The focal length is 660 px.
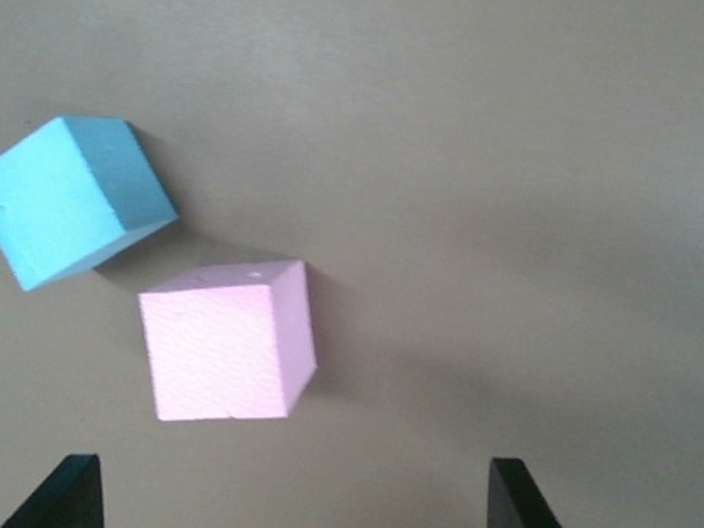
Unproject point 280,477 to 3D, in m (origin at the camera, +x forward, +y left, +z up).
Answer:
(0.365, 0.040, -0.118)

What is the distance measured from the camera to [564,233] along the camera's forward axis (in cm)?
31.8

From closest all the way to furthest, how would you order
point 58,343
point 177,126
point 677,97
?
point 677,97 → point 177,126 → point 58,343

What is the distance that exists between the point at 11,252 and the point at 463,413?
0.234m

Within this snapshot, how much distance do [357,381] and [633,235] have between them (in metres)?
0.154

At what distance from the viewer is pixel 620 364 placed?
0.325 m

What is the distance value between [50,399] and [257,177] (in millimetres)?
182

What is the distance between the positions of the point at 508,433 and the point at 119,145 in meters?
0.244

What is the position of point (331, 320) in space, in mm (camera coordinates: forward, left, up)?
(343, 11, -29)

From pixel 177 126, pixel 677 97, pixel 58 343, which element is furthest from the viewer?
pixel 58 343

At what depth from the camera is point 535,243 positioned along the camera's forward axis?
0.321 m

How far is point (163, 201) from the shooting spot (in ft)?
1.108

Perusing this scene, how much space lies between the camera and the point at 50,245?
0.967ft

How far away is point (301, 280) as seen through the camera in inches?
13.10

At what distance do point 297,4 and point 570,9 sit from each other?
0.421ft

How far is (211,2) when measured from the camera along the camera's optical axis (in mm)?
322

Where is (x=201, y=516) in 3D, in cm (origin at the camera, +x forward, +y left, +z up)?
(37.7, 8.7, -14.5)

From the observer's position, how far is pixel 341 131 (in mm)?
325

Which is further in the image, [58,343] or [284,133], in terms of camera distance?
[58,343]

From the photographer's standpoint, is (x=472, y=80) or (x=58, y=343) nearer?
(x=472, y=80)

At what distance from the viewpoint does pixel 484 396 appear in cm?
33.8

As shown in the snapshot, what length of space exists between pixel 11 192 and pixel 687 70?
312 mm

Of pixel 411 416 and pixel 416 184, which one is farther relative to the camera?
pixel 411 416
